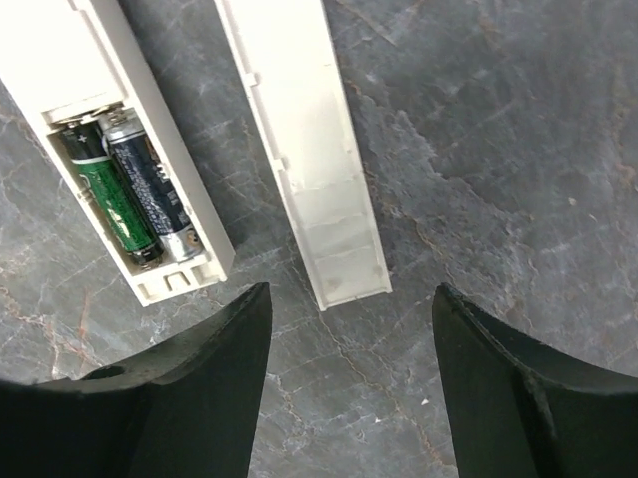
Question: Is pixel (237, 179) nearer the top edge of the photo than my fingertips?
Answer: yes

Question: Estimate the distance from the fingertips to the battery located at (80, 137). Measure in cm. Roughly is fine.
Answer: 9 cm

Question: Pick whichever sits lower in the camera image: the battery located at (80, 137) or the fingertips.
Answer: the fingertips

